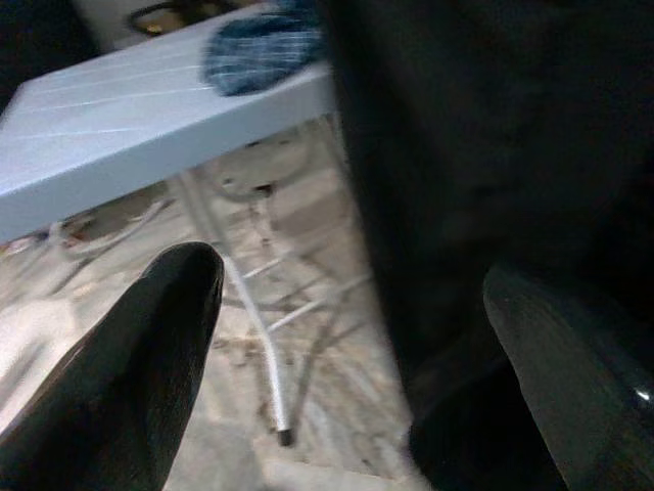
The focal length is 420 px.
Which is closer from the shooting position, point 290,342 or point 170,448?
point 170,448

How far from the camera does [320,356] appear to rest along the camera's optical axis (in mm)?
1064

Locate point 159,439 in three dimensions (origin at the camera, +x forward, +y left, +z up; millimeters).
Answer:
(66, 27, -31)

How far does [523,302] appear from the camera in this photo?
3.26 inches

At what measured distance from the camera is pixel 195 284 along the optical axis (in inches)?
3.15

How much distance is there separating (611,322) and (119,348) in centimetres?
7.6

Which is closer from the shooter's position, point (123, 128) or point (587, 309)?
point (587, 309)

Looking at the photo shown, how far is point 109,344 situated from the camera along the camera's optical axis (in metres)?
0.061

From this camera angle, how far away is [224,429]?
3.174ft

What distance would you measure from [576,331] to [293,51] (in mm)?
473

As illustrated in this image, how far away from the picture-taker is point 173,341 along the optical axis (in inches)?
2.75

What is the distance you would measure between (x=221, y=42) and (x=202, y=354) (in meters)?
0.469

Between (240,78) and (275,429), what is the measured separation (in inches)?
30.80

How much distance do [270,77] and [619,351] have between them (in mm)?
441

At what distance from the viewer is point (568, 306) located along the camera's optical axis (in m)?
0.072

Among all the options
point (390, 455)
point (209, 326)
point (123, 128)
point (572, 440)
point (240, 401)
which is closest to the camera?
point (572, 440)

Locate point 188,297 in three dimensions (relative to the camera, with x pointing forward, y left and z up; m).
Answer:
(0.077, 0.026, -0.010)

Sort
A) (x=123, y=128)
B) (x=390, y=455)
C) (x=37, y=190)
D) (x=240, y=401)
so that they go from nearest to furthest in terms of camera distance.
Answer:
1. (x=37, y=190)
2. (x=123, y=128)
3. (x=390, y=455)
4. (x=240, y=401)

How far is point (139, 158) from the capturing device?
400 millimetres

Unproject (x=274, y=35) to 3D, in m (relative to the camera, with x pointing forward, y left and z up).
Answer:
(0.491, 0.064, 0.248)

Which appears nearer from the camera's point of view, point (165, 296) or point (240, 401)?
point (165, 296)

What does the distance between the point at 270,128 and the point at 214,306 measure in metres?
0.376

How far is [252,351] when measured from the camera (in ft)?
3.693
